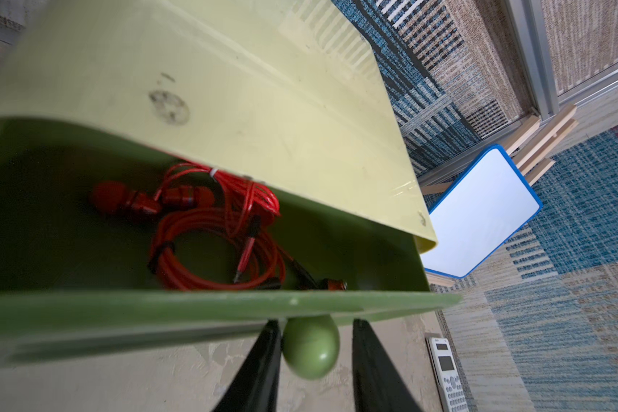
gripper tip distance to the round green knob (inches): 0.5
